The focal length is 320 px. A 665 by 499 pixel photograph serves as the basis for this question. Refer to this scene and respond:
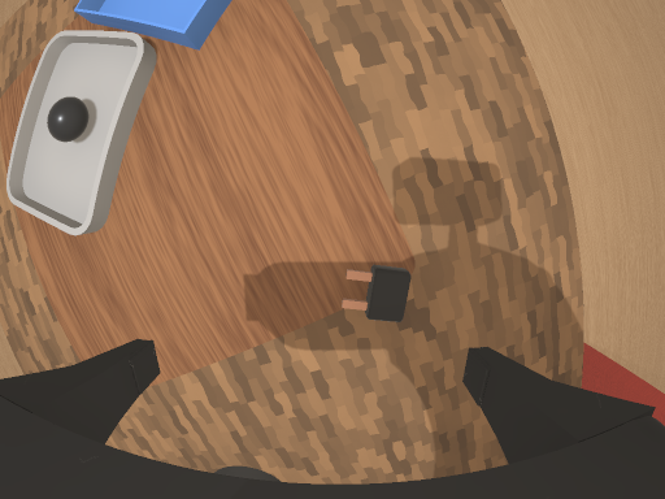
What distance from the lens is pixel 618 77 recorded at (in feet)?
3.118

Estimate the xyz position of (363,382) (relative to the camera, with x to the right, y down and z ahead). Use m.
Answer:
(0.026, 0.113, 0.254)

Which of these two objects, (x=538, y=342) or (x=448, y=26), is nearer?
(x=448, y=26)

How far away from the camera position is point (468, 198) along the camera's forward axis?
23.2 centimetres

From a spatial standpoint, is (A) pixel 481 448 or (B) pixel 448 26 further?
(A) pixel 481 448

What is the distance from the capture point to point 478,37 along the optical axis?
0.210 metres

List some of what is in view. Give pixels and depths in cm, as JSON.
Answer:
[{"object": "tray", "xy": [72, 166], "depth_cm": 21.5}, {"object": "ball", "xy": [68, 118], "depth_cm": 17.7}, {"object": "plug", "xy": [382, 293], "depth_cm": 21.9}]

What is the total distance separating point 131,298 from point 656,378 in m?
2.743

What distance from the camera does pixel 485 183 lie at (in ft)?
0.755

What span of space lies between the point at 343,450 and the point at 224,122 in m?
0.308

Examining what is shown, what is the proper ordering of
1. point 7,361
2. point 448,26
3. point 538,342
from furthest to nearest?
point 7,361 → point 538,342 → point 448,26

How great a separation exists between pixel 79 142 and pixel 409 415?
0.392 m

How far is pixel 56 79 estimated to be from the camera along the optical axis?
20.0 centimetres

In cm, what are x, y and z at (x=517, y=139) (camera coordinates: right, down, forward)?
(15.5, -9.2, 22.5)

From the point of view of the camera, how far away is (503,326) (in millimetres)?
250

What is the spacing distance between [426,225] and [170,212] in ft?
0.653

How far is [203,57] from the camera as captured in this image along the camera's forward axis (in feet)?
0.685

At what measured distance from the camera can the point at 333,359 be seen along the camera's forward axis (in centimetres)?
25.0
